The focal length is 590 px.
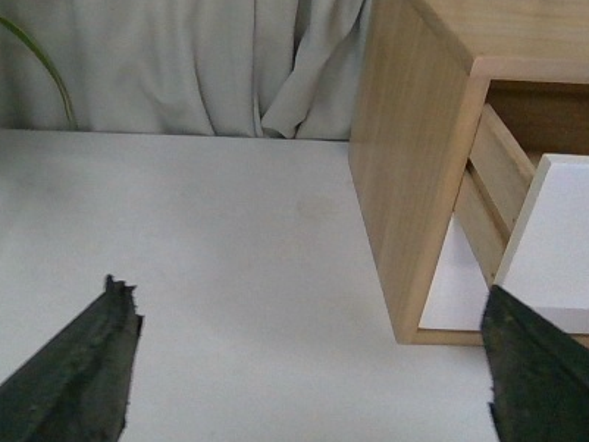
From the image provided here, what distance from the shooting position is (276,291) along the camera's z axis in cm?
46.8

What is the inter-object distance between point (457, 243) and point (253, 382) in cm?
16.0

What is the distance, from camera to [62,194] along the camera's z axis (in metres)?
0.543

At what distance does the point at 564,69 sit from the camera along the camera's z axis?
12.28 inches

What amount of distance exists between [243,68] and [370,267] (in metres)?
0.249

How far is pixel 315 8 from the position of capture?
1.785ft

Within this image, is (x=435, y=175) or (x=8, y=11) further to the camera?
(x=8, y=11)

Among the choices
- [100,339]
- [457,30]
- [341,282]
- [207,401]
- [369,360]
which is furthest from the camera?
[341,282]

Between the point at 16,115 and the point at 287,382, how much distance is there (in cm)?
45.1

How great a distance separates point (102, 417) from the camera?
0.083 metres

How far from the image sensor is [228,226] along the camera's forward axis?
0.530m

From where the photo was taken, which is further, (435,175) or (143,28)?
(143,28)

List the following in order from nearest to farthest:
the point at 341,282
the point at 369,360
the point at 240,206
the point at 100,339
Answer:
the point at 100,339 < the point at 369,360 < the point at 341,282 < the point at 240,206

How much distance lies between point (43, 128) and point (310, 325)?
407 millimetres

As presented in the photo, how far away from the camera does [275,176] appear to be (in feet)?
1.986

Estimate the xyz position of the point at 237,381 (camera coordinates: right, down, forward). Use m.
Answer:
(-0.039, 0.106, 0.393)

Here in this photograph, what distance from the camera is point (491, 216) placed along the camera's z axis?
0.312 metres

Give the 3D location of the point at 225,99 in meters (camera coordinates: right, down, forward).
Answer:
(-0.076, -0.134, 0.636)

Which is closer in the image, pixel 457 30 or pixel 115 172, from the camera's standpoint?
pixel 457 30

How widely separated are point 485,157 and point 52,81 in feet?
1.589

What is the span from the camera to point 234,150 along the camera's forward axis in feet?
2.110

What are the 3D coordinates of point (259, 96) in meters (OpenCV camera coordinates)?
(-0.039, -0.136, 0.634)

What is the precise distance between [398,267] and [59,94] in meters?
0.422
